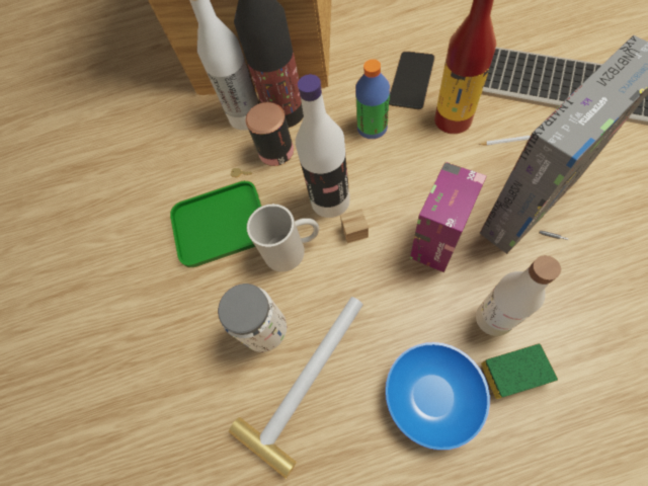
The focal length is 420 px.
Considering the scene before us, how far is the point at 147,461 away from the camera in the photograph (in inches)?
25.84

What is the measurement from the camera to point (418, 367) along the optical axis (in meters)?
0.662

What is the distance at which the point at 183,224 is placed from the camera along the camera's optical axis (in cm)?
82.5

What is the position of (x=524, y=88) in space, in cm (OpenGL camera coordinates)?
(41.0, 31.5, -85.5)

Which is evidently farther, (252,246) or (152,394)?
(252,246)

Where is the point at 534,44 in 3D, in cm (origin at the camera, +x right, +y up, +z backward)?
(46.3, 43.8, -92.4)

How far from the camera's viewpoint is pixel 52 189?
35.43 inches

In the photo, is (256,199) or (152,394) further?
(256,199)

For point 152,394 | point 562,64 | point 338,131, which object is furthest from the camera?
point 562,64

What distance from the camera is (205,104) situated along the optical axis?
95.4cm

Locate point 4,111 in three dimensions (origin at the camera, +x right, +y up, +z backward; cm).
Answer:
(-77.3, 31.7, -101.5)

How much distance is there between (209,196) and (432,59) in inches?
22.51

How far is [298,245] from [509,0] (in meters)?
0.796

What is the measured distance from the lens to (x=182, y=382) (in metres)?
0.701

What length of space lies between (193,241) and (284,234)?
17.6cm

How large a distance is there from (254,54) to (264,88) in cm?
8.0

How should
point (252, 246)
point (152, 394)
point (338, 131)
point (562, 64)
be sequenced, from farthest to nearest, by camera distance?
point (562, 64)
point (252, 246)
point (152, 394)
point (338, 131)

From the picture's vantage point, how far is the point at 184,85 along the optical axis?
38.84 inches

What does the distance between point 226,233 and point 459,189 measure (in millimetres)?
436

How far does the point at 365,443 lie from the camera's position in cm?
63.4

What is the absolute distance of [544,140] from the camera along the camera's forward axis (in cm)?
49.6

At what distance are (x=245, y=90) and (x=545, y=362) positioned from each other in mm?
707
